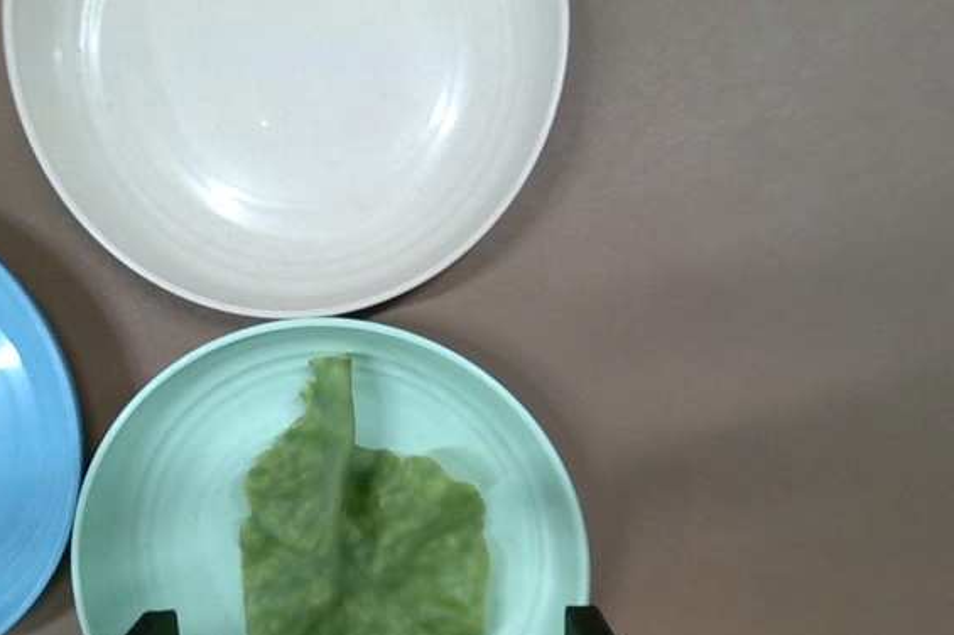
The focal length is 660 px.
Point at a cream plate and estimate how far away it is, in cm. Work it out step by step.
Position in the image: (287, 144)
Opposite edges: (32, 144), (542, 144)
Size in pixels = 542 - 32 = 510 px
Real size: about 18.0 cm
Distance from the camera = focal length * real size / size in pixels = 660 * 18.0 / 510 = 23.3 cm
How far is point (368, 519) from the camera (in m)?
0.255
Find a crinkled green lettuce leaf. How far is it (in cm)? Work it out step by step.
Position in the image: (363, 541)
Opposite edges: (240, 542), (484, 523)
Size in pixels = sqrt((484 - 240)^2 + (542 - 523)^2) = 245 px
Real size: about 9.7 cm
Distance from the camera = focal length * real size / size in pixels = 660 * 9.7 / 245 = 26.1 cm
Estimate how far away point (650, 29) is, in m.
0.245
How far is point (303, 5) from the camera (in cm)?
24.3
